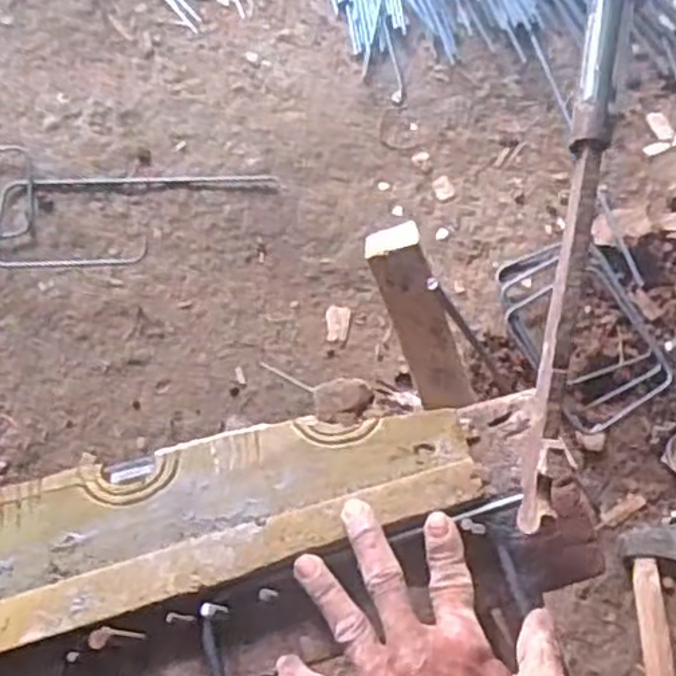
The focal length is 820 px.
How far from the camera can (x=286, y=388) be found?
1293mm

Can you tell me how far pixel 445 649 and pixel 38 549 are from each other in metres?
0.236

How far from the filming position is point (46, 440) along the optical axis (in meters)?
1.304

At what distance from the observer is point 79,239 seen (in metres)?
1.379

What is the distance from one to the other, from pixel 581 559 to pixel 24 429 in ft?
3.473

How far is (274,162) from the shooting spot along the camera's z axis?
1.409m

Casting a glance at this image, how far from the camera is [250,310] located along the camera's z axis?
1323 mm

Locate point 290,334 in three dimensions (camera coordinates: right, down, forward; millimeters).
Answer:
(-75, -5, 1313)

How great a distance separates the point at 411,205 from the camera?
1401 mm

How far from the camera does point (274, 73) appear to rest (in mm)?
1506

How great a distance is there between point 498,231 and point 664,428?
1.385ft

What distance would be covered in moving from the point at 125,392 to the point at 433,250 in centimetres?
55.2

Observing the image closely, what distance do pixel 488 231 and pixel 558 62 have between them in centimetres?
37.8

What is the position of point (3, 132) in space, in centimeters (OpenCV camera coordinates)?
(-56.5, -34.7, 145.1)

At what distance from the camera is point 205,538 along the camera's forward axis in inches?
18.02

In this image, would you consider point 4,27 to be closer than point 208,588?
No

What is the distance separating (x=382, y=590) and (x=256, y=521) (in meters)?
0.088

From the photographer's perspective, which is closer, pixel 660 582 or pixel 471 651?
pixel 471 651

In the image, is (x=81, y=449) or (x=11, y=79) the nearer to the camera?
(x=81, y=449)

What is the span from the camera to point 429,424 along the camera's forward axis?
1.552ft

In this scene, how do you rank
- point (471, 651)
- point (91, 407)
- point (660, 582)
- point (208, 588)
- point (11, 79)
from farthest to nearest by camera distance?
point (11, 79), point (91, 407), point (660, 582), point (208, 588), point (471, 651)

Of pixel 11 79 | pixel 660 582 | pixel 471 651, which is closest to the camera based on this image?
pixel 471 651

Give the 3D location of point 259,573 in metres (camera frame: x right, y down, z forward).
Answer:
(-0.043, 0.129, 0.447)
